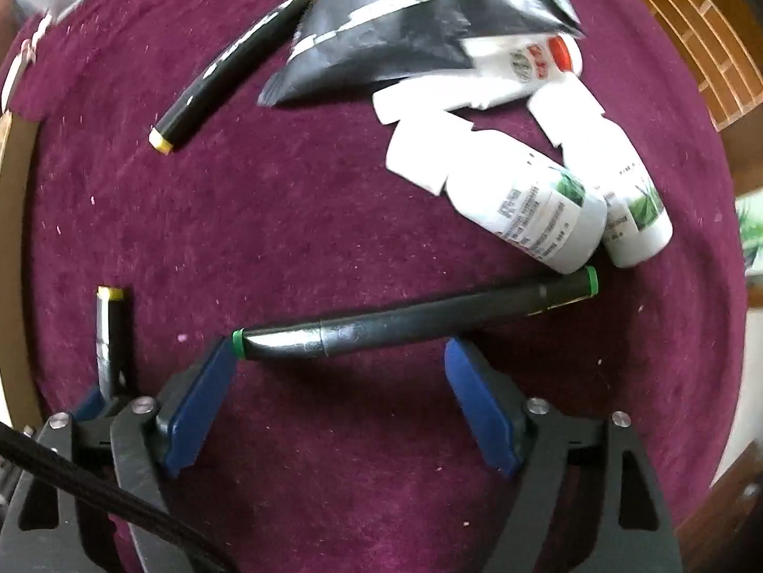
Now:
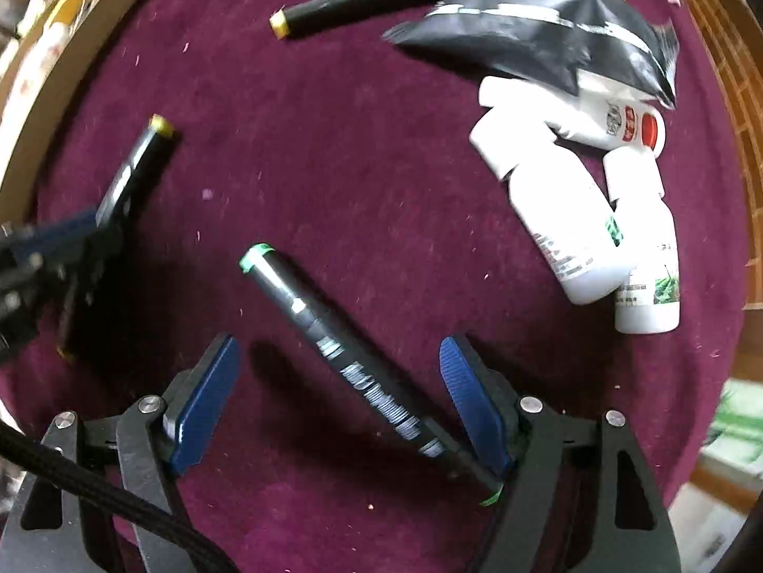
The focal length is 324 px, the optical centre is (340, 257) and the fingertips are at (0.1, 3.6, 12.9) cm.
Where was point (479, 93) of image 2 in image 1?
[376, 112]
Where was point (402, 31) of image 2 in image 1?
[274, 87]
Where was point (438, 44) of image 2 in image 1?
[312, 86]
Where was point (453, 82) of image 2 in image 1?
[346, 114]
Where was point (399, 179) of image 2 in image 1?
[341, 240]
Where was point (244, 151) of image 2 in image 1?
[192, 281]
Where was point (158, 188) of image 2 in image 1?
[138, 348]
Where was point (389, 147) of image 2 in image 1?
[317, 212]
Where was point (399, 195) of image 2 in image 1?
[348, 257]
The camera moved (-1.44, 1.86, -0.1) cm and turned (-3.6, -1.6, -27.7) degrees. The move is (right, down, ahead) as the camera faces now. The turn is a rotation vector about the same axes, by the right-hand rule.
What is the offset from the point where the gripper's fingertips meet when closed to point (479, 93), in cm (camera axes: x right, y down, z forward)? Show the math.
Same point in image 1: (376, 112)
Lens distortion: too large to triangulate
Depth ≈ 11.4 cm
Right of the camera ≈ 5.9 cm
Down from the camera ≈ -6.9 cm
Offset = (right, down, depth) - fingertips = (5.9, -6.9, 11.4) - (0.1, 3.6, 12.9) = (5.8, -10.5, -1.5) cm
Is that point where the fingertips would close? no
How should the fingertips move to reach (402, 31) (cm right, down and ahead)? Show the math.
Same point in image 1: (274, 87)
Lens distortion: too large to triangulate
Depth ≈ 11.9 cm
Right of the camera ≈ 2.8 cm
Down from the camera ≈ -10.3 cm
Offset = (right, down, depth) - fingertips = (2.8, -10.3, 11.9) - (0.1, 3.6, 12.9) = (2.7, -13.9, -1.0) cm
Is that point where the fingertips would close? no
